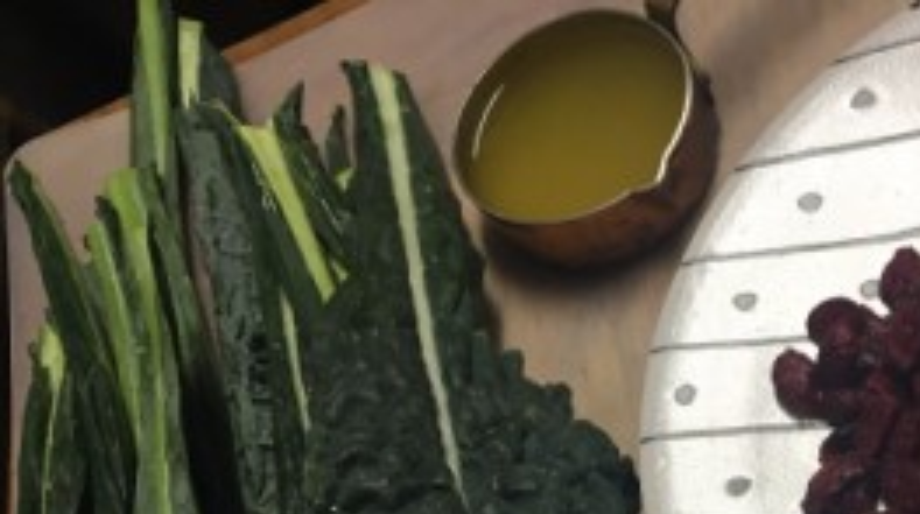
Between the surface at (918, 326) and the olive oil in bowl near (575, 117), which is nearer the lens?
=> the surface at (918, 326)
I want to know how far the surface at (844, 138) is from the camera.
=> 508mm
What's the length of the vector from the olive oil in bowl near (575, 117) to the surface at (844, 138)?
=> 71mm
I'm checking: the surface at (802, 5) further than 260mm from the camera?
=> yes
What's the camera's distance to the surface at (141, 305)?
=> 524mm
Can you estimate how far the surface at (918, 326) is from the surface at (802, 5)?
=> 121mm
